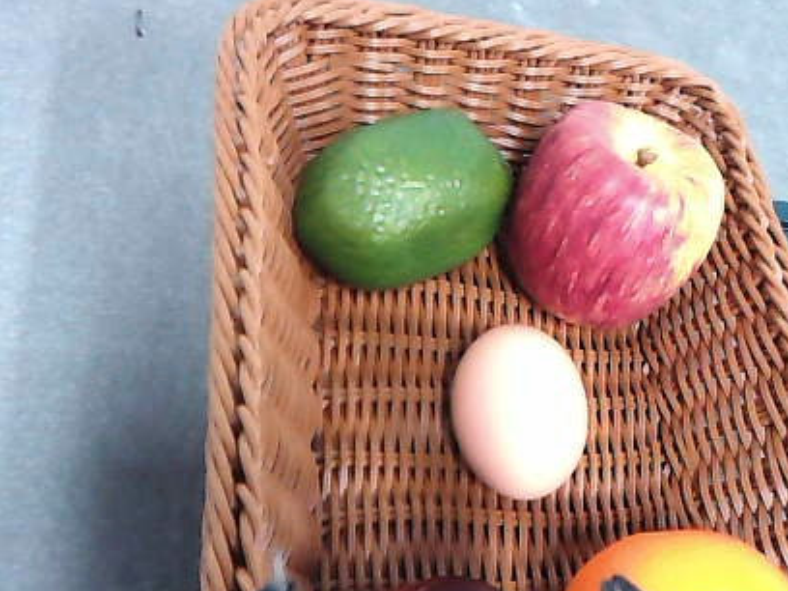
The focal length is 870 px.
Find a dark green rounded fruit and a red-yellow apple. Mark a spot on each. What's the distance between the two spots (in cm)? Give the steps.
Dark green rounded fruit: at (402, 197), depth: about 27.8 cm
Red-yellow apple: at (617, 213), depth: about 28.2 cm
Offset across the image: about 6.9 cm
Depth offset = 28.2 - 27.8 = 0.4 cm
Straight-line distance = sqrt(offset across the image^2 + depth offset^2) = sqrt(6.9^2 + 0.4^2) = 6.9 cm
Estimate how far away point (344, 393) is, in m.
0.298
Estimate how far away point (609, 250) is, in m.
0.288
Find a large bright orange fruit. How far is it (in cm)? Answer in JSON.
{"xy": [707, 578], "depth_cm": 23.5}
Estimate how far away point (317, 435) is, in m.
0.286
